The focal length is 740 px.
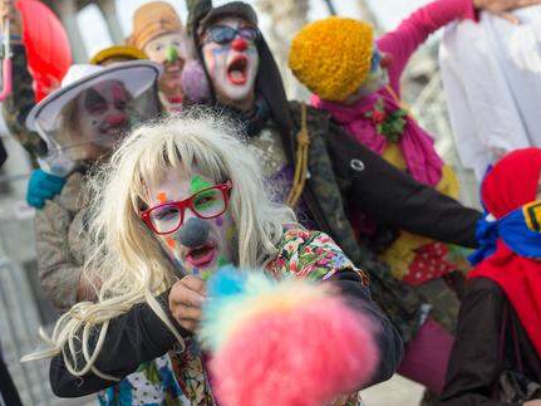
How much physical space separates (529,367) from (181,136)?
142 cm

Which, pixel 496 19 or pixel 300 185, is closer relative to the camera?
pixel 300 185

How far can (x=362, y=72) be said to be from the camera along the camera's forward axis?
10.0 feet

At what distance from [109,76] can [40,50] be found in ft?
4.27

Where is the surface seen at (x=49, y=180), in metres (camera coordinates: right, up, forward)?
(-0.83, 0.08, 2.75)

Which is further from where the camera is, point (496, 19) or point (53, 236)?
point (496, 19)

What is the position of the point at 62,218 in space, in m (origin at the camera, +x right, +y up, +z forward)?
(-0.75, -0.05, 2.63)

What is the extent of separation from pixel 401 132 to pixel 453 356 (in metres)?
1.12

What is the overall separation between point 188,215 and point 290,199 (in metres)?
1.10

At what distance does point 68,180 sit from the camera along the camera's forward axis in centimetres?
270

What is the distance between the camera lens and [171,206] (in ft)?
5.37

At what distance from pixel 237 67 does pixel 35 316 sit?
468 cm

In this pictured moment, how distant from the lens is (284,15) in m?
16.3

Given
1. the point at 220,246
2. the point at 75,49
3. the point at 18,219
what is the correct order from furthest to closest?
the point at 75,49 → the point at 18,219 → the point at 220,246

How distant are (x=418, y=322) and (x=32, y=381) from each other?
477 centimetres

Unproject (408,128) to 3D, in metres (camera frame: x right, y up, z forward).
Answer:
(0.60, 0.32, 3.28)

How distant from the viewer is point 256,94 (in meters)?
2.84

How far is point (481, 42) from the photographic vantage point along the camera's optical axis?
3.30m

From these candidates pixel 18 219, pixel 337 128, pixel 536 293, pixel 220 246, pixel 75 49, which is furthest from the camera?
pixel 75 49

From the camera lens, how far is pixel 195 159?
169 centimetres

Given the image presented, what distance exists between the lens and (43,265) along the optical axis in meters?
2.57

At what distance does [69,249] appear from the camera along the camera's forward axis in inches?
101

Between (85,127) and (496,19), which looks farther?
(496,19)
